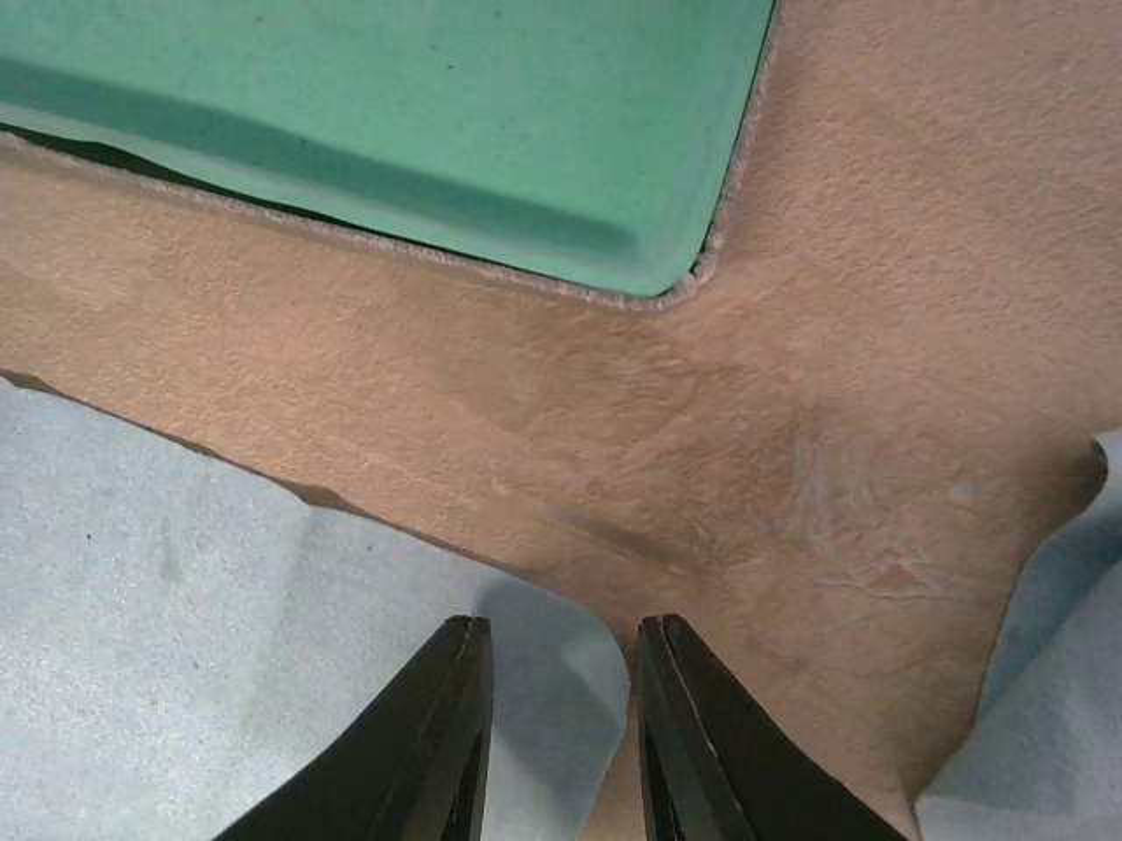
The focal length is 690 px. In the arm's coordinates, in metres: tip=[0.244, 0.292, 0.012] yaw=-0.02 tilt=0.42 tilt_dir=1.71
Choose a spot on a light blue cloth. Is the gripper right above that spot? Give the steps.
Light blue cloth: pixel (1035, 775)
Where the gripper would land: (567, 650)
Gap right in the image ~ 0.058 m
Gap up in the image ~ -0.009 m
Image right, in the arm's axes = (cos(yaw), sin(yaw)) = (cos(-0.02), sin(-0.02)) = (1.000, -0.020)
Image up, in the arm's axes = (-sin(yaw), cos(yaw)) = (0.020, 1.000)
Move = gap right * image right + gap up * image up = 0.058 * (1.000, -0.020) + (-0.009) * (0.020, 1.000) = (0.058, -0.010) m
Goal = tip + move = (0.244, 0.292) + (0.058, -0.010) = (0.302, 0.282) m
Distance to move = sqrt(0.058**2 + (-0.010)**2) = 0.059 m
Lined up (within 0.02 m)? 0.059 >= 0.02, so no
